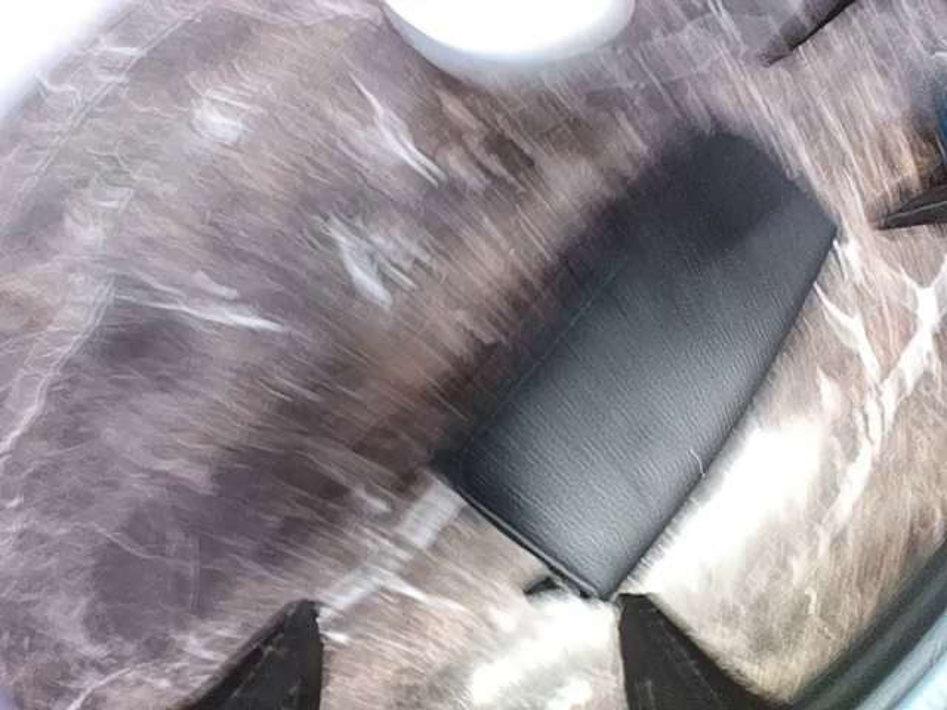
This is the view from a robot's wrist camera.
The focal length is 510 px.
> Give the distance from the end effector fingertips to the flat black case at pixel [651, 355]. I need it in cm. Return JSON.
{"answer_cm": 14.3}
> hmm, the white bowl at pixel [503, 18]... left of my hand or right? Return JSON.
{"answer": "right"}
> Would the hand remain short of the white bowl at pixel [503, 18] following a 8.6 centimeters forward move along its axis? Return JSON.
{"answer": true}
